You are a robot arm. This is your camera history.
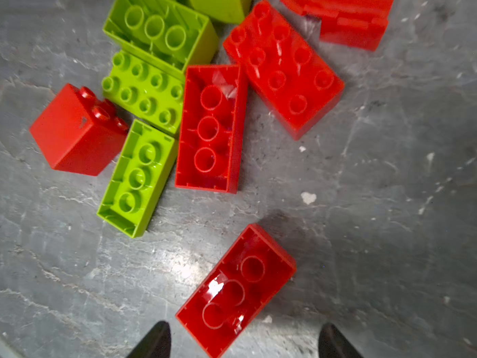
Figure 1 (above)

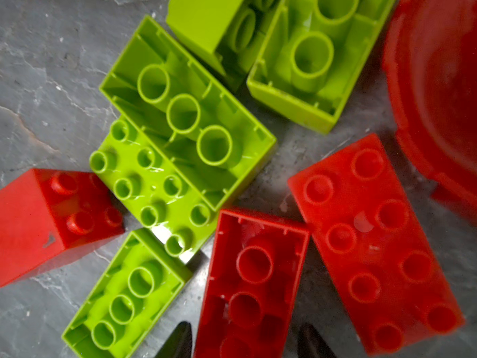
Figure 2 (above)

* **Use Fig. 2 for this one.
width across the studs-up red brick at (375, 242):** 3.1 cm.
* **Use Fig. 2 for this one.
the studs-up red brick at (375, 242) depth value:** 7.4 cm.
